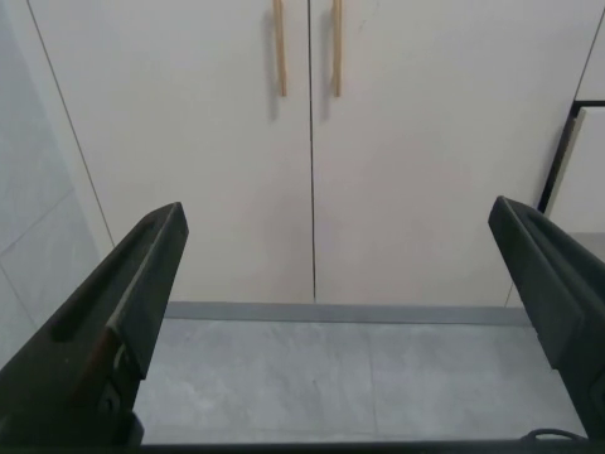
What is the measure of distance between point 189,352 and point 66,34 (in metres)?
0.661

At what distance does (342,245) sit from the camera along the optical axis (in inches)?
31.56

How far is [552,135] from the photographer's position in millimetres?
651

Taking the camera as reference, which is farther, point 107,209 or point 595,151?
point 107,209

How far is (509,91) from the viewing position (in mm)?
617

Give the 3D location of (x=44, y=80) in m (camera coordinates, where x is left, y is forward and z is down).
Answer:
(0.409, 0.653, -0.234)

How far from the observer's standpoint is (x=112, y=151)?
71.6 centimetres

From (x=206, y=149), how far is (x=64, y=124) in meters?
0.239

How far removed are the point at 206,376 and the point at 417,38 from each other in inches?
30.10

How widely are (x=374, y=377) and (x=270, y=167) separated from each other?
0.502m

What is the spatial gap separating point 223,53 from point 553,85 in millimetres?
502

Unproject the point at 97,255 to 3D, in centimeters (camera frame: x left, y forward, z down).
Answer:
(41.7, 83.7, 5.8)

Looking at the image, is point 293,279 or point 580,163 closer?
point 580,163

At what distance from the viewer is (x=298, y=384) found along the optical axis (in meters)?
0.864

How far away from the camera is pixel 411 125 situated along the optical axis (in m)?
0.657

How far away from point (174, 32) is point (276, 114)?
0.189m

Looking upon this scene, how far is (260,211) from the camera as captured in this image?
2.522ft

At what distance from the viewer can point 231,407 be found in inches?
32.50

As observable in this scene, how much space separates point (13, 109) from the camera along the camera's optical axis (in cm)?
61.6

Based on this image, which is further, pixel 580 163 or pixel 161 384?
pixel 161 384

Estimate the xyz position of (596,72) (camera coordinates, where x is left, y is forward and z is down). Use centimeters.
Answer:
(-44.1, 59.5, -23.1)
